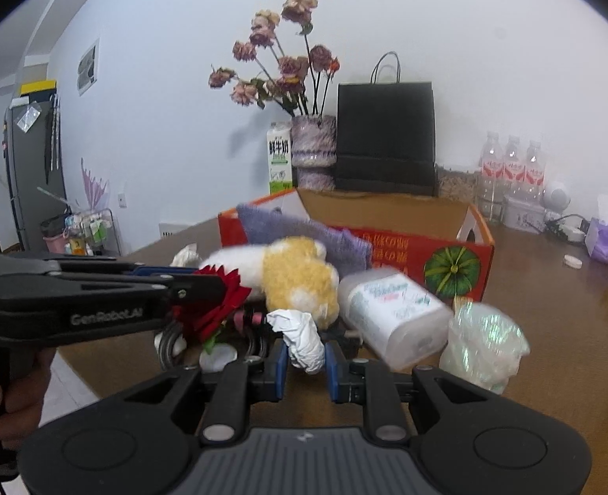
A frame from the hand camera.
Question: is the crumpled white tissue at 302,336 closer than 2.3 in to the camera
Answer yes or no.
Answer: no

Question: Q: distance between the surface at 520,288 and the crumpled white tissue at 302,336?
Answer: 13.0 in

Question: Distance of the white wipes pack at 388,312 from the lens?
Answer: 8.0 in

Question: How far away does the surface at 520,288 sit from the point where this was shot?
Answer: 11.9 in

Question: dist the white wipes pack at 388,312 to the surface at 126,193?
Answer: 67.2 in

